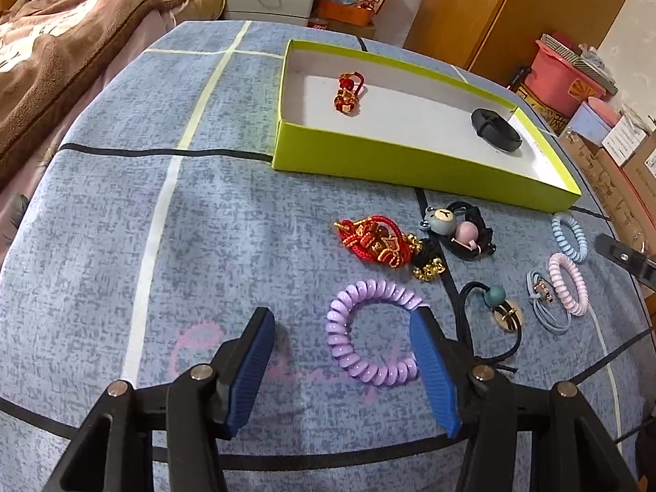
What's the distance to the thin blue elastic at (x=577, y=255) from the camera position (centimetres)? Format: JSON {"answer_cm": 21.3}
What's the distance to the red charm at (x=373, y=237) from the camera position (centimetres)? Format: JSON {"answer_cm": 14.5}
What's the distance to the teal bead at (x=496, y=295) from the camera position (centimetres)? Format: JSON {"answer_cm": 15.2}
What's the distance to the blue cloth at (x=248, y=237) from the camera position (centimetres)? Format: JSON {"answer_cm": 14.4}
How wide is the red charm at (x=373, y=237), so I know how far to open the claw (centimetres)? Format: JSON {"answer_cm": 3.9}
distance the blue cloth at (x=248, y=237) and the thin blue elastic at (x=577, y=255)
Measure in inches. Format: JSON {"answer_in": 10.7}
